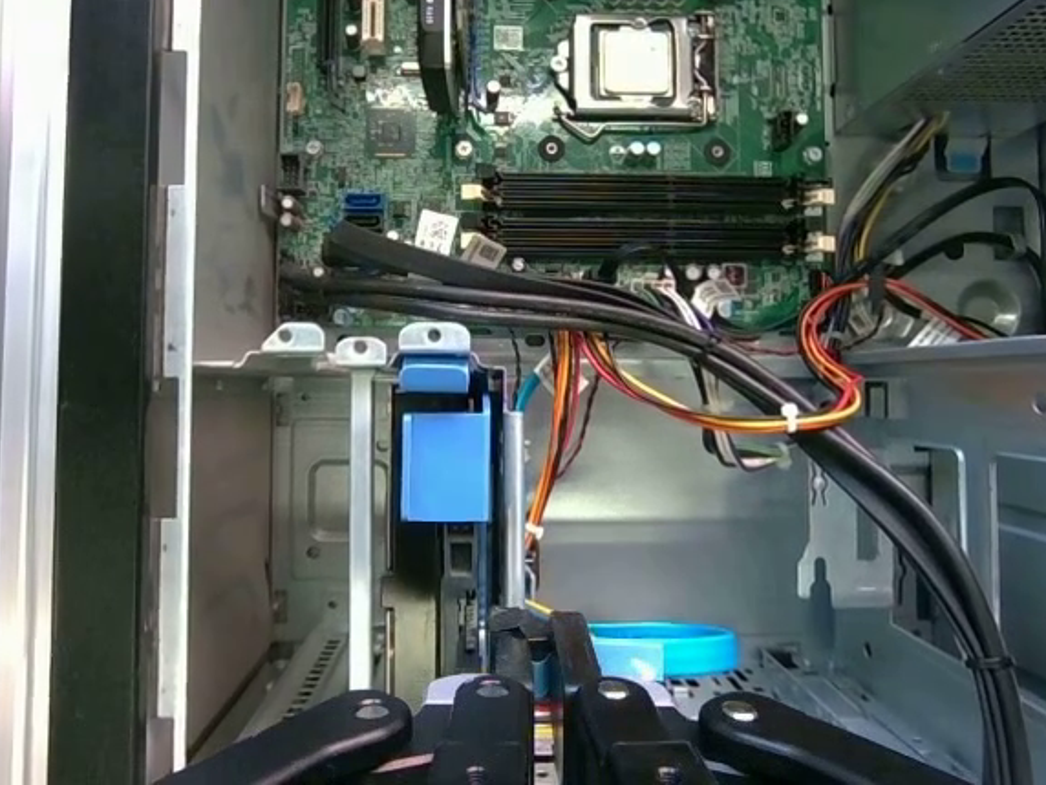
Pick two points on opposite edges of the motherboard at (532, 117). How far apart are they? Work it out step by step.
True span ≈ 24.6 cm
Edge pixels: (280, 117), (823, 117)
Span in the image = 823 - 280 = 543 px
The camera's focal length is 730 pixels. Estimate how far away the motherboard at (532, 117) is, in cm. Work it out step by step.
Distance = focal length · true span / span in the image = 730 · 24.6 / 543 = 33.1 cm
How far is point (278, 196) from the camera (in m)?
0.317
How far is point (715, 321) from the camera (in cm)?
31.3
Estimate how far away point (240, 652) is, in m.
0.264
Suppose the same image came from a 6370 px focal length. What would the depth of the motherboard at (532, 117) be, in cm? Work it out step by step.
Distance = focal length · true span / span in the image = 6370 · 24.6 / 543 = 288.6 cm
